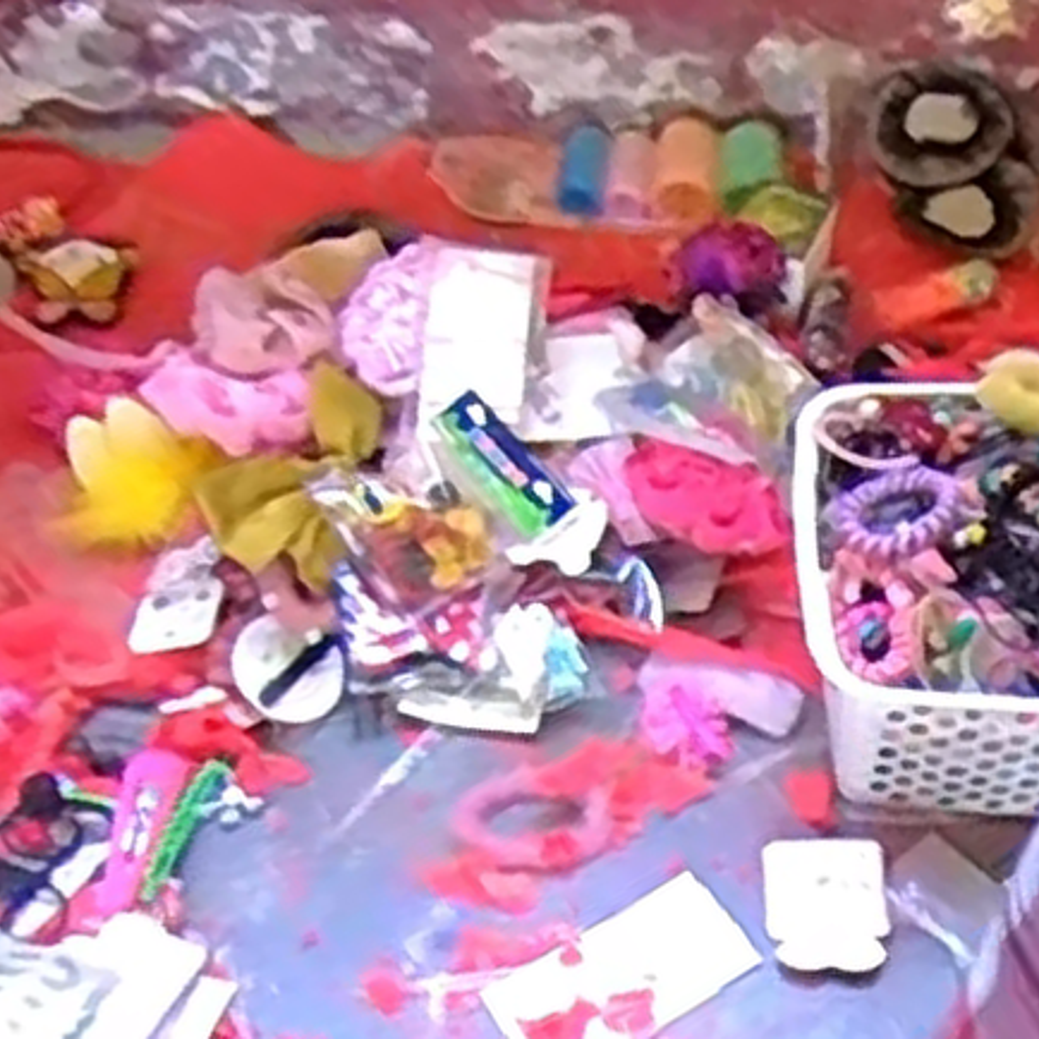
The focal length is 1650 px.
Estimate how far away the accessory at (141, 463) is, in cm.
81.9
